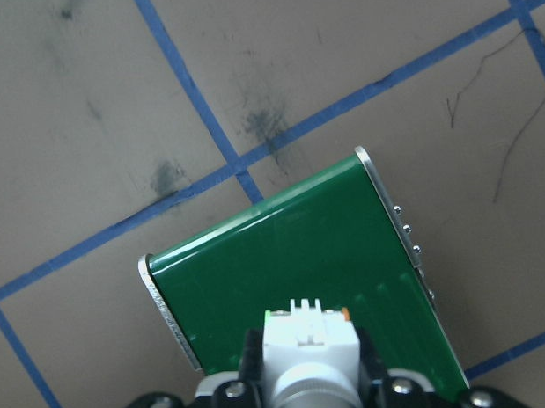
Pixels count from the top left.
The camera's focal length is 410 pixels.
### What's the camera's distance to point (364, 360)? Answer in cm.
13.4 cm

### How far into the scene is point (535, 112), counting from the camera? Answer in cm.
30.6 cm

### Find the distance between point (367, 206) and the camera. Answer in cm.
24.9 cm

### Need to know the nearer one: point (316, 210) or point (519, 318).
Point (316, 210)

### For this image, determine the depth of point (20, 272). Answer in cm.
33.8 cm

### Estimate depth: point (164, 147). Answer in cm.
32.0 cm

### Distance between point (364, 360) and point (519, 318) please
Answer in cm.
26.0 cm

